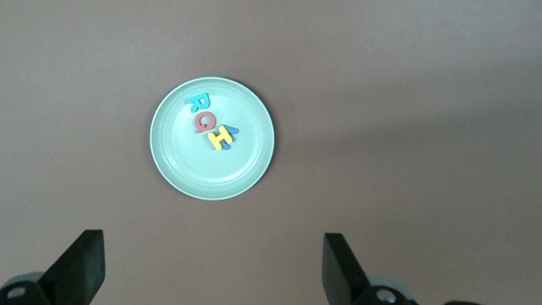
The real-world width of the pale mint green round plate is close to 199mm.
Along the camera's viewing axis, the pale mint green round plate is 618mm out.
